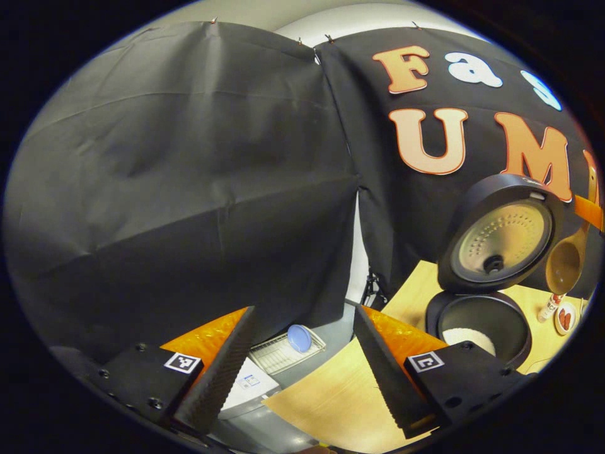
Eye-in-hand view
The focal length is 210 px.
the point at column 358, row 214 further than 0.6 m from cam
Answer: yes
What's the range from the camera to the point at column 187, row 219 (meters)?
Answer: 0.419 m
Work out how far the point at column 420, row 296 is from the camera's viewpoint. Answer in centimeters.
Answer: 51.4 cm
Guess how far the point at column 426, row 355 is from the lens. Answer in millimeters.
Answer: 61 mm
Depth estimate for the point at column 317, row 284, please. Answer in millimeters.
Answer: 1000 mm
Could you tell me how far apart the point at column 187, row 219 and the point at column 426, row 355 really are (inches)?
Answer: 19.4 in
